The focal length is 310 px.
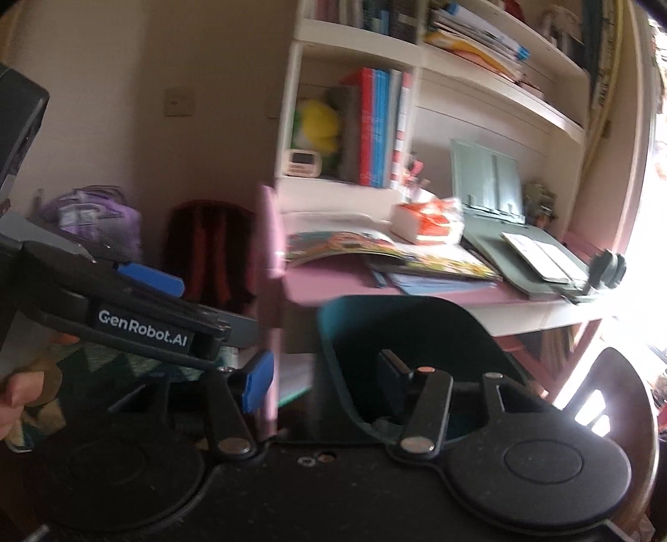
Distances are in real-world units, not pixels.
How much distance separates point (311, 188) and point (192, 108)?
42.2 centimetres

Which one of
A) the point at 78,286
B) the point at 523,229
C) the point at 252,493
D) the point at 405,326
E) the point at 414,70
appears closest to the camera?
the point at 252,493

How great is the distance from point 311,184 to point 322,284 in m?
0.328

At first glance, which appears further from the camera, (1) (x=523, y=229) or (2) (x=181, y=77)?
(1) (x=523, y=229)

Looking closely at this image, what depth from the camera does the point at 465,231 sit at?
65.0 cm

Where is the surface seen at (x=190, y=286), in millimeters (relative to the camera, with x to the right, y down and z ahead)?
(-373, 11, 793)

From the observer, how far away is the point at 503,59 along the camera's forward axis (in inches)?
21.48

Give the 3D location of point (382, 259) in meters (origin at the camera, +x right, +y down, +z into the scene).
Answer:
(0.084, -0.035, 0.465)

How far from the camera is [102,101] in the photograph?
0.594 m

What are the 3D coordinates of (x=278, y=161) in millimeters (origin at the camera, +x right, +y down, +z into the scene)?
(-104, -264, 634)

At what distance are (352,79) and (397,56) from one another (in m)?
0.122

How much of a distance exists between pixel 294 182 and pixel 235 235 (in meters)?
0.248

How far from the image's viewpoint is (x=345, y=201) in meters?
0.686

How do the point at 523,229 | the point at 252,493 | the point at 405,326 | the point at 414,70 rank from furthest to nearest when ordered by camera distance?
1. the point at 523,229
2. the point at 414,70
3. the point at 405,326
4. the point at 252,493

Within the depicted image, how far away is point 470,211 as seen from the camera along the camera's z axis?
2.590ft

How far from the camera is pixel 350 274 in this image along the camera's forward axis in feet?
1.480

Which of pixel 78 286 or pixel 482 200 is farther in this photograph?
pixel 482 200

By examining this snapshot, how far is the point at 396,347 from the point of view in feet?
1.427

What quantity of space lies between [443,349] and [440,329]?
0.101ft

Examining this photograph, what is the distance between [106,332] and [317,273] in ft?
1.149

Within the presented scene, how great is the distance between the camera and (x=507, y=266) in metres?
0.539

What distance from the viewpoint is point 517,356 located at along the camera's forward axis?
1171 millimetres

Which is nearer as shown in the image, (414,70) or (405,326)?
(405,326)
